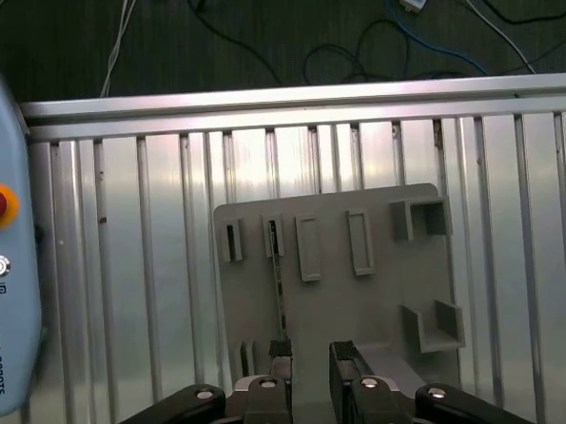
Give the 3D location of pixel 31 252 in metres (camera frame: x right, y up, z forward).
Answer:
(-0.205, -0.033, 0.308)

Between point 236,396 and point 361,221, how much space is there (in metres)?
0.245

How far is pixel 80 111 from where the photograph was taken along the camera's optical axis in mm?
344

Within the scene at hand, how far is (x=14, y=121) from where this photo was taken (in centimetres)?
30.9

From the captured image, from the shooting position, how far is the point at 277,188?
35.1 centimetres

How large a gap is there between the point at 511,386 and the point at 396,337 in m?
0.123

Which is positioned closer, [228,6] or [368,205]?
[368,205]

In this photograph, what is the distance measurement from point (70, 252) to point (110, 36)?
3.549ft

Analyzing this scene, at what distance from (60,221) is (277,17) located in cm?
107.3

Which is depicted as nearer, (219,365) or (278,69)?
(219,365)

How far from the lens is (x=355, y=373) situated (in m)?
0.120

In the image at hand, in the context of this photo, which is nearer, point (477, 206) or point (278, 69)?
point (477, 206)

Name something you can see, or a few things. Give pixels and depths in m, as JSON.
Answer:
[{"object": "slatted desk", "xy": [128, 266], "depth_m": 0.345}, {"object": "floor", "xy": [62, 37], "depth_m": 1.180}, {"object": "grey holder plate", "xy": [384, 304], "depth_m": 0.341}]

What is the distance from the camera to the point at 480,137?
359 millimetres

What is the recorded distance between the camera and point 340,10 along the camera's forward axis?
1203 millimetres

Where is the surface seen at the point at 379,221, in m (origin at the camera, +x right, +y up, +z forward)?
(0.088, -0.008, 0.343)

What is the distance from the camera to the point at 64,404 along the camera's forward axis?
0.337 m

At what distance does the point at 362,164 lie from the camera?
1.152ft
